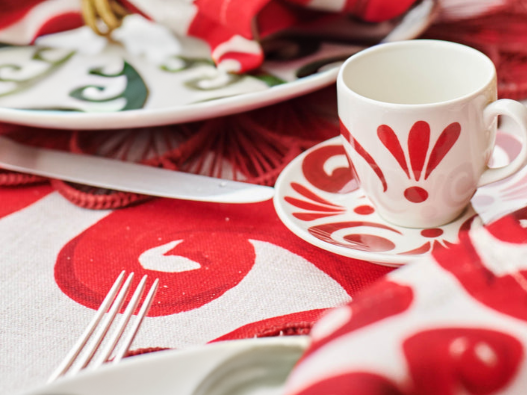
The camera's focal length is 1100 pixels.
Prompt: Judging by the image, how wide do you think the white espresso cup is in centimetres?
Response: 6.7 cm.

